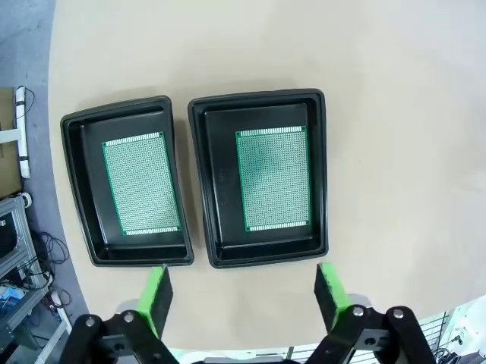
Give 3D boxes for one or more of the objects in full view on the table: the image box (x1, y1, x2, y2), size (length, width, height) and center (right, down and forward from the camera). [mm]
1. black plastic tray: [61, 96, 194, 266]; [190, 134, 35]; [-132, 7, 295] mm
2. black plastic tray: [188, 89, 328, 268]; [191, 139, 31]; [22, 0, 300] mm

